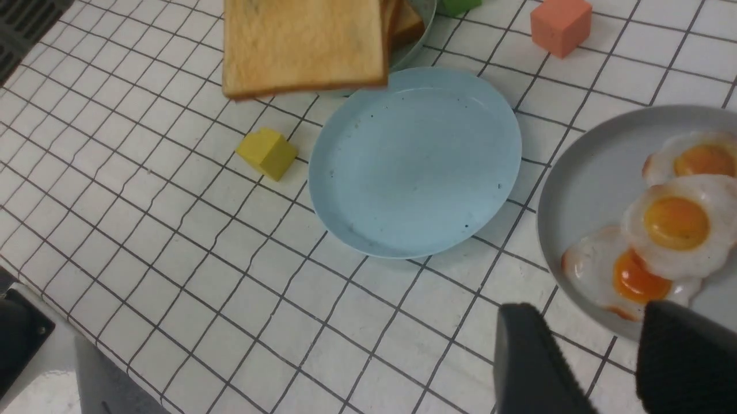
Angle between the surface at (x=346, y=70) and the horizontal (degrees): 22
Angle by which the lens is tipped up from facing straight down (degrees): 33
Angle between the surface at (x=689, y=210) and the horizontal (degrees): 5
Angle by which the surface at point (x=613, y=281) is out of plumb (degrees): 78
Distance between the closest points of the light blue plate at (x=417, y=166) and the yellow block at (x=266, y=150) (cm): 3
